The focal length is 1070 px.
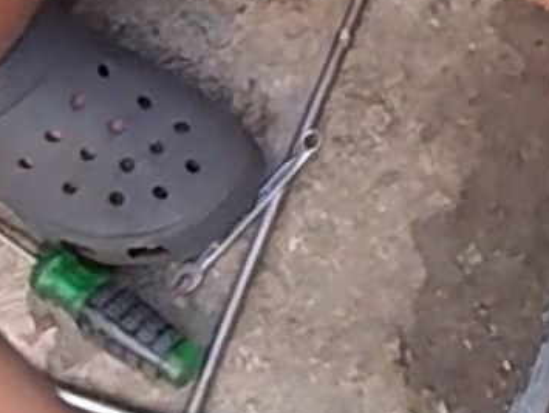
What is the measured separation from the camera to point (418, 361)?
0.60 metres

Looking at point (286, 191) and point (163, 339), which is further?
point (286, 191)

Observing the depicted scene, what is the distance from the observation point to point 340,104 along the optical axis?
654 mm

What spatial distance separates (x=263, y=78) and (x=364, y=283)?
0.14 m

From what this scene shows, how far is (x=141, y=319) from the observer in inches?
22.88

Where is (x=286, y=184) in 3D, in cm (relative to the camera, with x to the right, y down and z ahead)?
(0.7, -1.3, 63.2)

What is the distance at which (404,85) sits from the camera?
2.164ft

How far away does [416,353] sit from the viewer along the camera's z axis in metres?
0.61

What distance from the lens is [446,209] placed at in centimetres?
63.1

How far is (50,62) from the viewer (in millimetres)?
597

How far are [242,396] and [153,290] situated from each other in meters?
0.08

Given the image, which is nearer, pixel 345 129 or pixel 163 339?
pixel 163 339

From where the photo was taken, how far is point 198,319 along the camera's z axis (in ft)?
2.01

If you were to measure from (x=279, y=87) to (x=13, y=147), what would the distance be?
165 mm

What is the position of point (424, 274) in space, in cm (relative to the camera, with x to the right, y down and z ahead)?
(8.8, 4.0, 62.7)

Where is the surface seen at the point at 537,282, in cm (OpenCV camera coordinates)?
(15.4, 4.4, 62.1)

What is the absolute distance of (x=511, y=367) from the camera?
604mm

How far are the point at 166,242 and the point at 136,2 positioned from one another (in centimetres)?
17.9

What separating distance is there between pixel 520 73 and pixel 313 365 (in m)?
0.23
